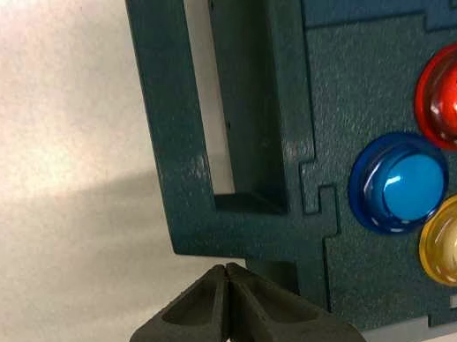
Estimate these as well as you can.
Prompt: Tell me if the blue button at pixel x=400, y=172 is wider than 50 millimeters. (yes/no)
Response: No

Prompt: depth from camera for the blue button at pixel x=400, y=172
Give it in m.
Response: 0.115

